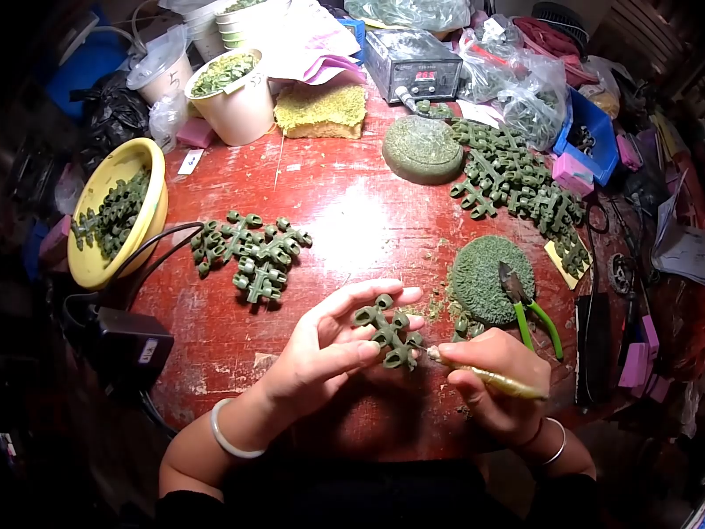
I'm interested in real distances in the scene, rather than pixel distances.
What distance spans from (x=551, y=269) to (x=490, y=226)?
0.360 ft

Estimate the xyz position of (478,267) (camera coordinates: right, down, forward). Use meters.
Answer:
(0.140, 0.003, 0.280)

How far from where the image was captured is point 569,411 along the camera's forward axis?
240 millimetres

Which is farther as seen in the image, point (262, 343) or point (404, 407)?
point (262, 343)

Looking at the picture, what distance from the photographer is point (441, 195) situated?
0.331 m

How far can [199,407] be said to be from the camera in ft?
0.895

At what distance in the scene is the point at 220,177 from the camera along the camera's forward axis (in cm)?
35.2

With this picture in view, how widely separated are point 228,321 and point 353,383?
16.6cm

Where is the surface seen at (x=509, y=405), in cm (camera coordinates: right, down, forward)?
(11.6, 10.6, 15.8)

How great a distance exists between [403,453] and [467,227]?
286mm

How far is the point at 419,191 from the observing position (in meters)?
0.334

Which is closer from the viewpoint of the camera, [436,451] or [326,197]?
[436,451]

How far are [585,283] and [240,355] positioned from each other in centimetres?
48.2

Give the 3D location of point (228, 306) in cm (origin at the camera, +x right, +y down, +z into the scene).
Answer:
(-15.2, 4.9, 30.4)

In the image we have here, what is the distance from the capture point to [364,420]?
265mm

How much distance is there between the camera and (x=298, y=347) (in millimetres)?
205

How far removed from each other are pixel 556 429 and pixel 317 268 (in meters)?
0.347

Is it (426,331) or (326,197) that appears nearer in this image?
(426,331)

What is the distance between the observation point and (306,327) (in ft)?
0.709

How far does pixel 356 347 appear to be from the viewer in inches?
7.14

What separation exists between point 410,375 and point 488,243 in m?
0.178
